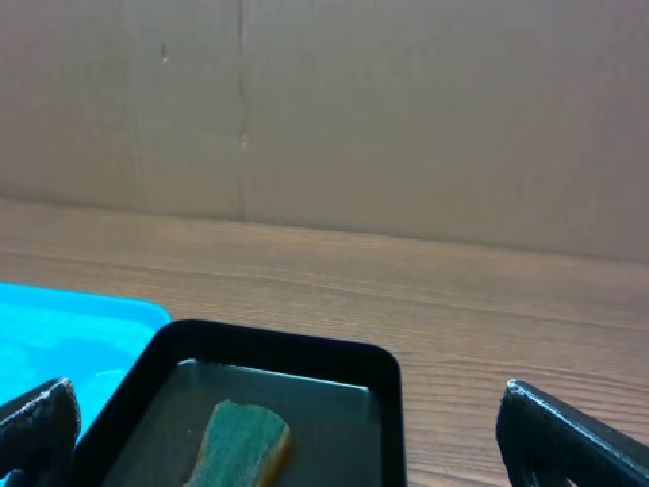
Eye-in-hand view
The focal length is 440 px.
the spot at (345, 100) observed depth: 22.0 in
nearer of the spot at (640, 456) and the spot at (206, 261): the spot at (640, 456)
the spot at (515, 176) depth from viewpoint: 23.1 in
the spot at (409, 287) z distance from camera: 20.0 in
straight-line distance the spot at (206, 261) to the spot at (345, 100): 10.5 in
